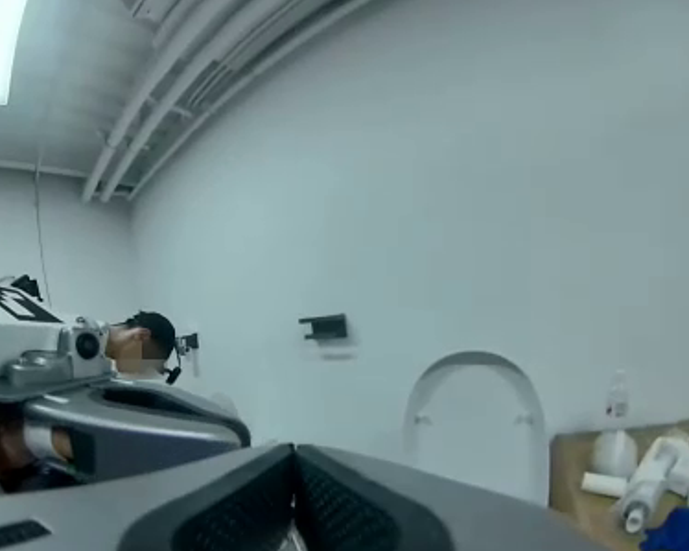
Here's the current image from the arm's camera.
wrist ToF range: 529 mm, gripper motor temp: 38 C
Does the spot at (181, 139) fall at a range of less than 300cm from the camera?
Yes

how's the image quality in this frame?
a bit soft, bluish tint

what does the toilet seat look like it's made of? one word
plastic

How far is the raised seat at (476, 417) from where the picture was taken?
63cm

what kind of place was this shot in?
It's an indoor space with plain pale walls, exposed ceiling pipes and a toilet.

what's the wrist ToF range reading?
The wrist ToF range reads 529 mm.

Estimate how far from the lens the spot at (413, 122) is.
102cm

Of the two, the spot at (172, 393) and the spot at (459, 216), which is closest to the camera?
The spot at (172, 393)

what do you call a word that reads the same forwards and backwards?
It's called a palindrome.

